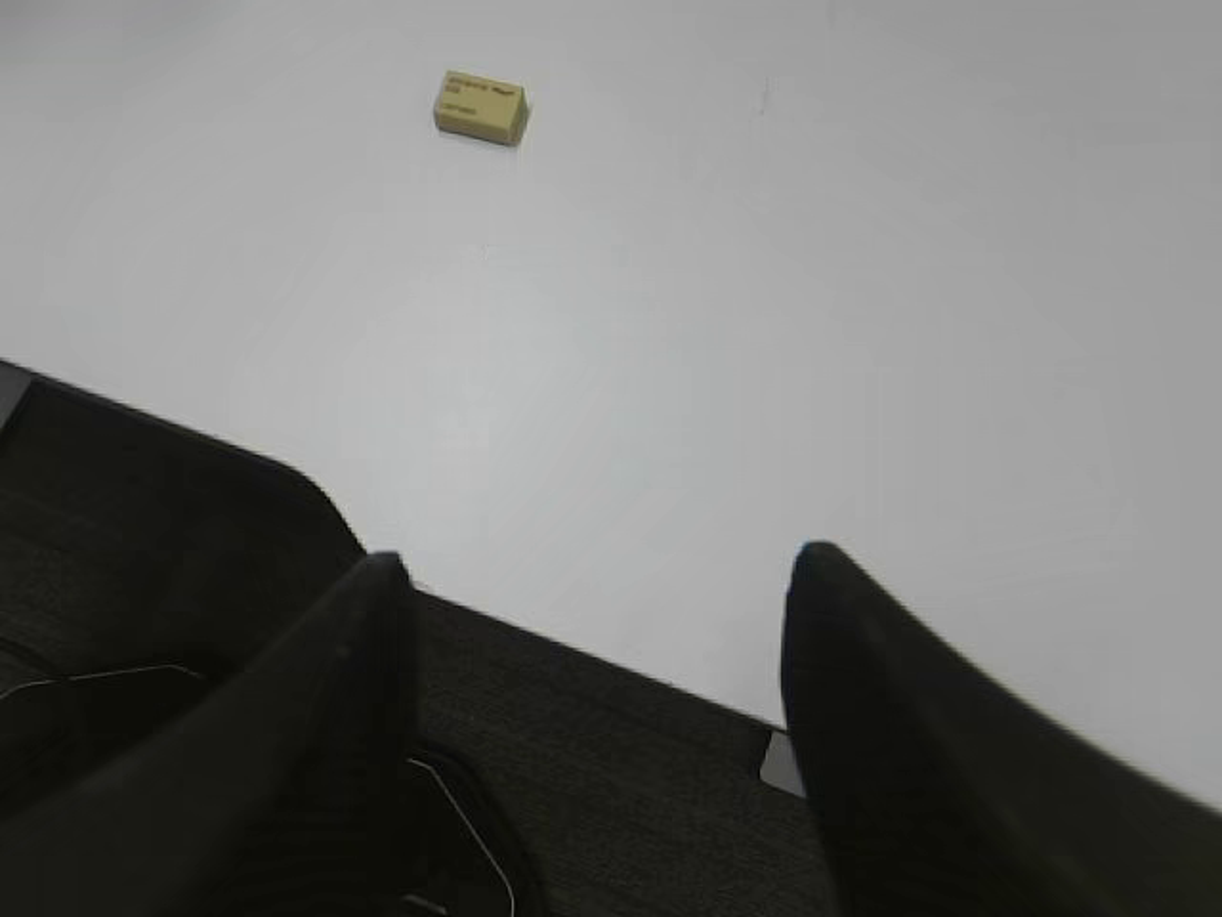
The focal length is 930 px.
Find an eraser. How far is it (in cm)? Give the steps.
Location: (478, 106)
Edge pixels: (438, 98), (526, 118)
Apparent span = √((526 − 438)² + (118 − 98)²) = 90 px
Physical span ≈ 3.4 cm
Distance = focal length × physical span ÷ apparent span = 930 × 3.4 ÷ 90 = 35.1 cm
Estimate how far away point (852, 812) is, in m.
0.10
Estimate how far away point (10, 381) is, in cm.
101.3
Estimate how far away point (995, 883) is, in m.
0.06
